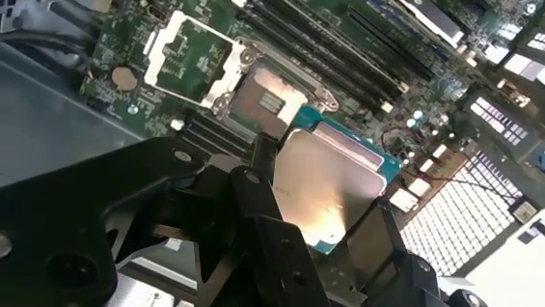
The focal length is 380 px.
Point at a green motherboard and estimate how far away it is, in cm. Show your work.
Location: (341, 41)
Opposite edges: (94, 54), (482, 54)
Size in the image = 482 - 94 = 388 px
Real size ≈ 32.2 cm
Distance = focal length · real size / size in the image = 380 · 32.2 / 388 = 31.5 cm
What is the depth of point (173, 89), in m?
0.327
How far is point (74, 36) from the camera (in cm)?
31.8
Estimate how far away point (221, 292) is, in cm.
8.9
